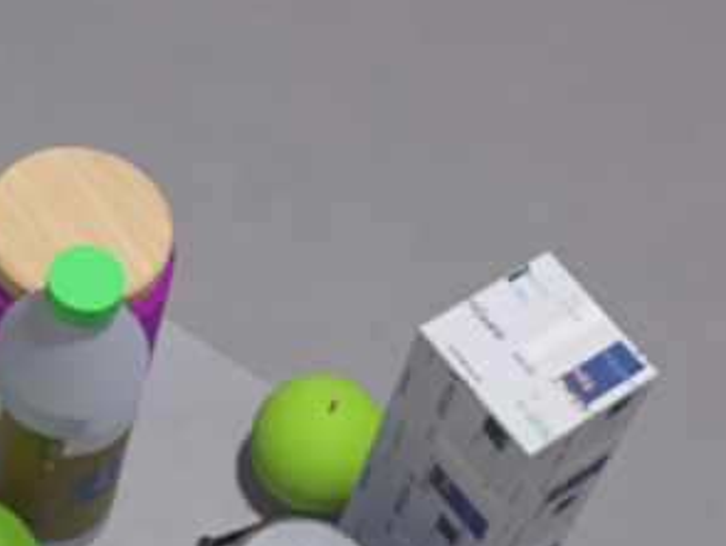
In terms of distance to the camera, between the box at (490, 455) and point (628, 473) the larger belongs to point (628, 473).
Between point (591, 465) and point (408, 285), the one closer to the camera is point (591, 465).
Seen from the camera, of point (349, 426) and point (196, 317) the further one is point (196, 317).
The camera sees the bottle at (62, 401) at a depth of 101.0 cm.
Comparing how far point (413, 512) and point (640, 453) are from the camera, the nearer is point (413, 512).
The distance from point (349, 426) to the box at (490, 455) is 14.9 cm.
